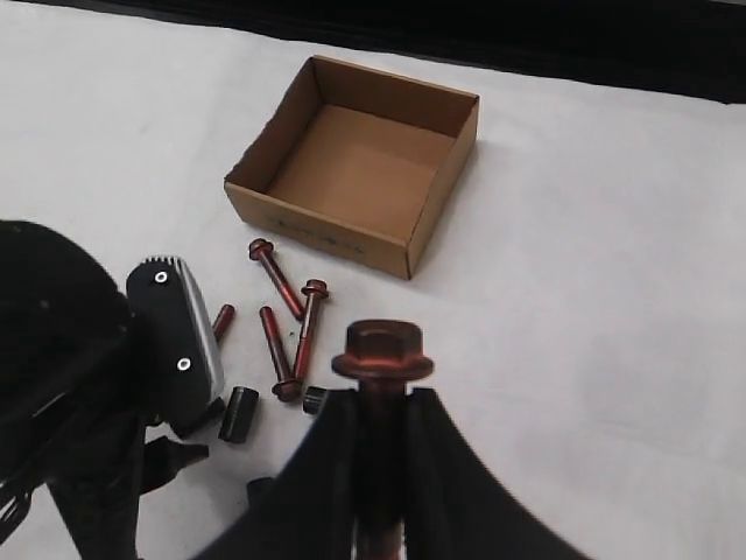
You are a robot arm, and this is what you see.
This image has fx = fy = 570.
Could you tell me the width of the brown cardboard box?
15.6 centimetres or so.
Which of these is closer to the viewer: the copper bolt or the brown cardboard box?
The copper bolt, by the look of it.
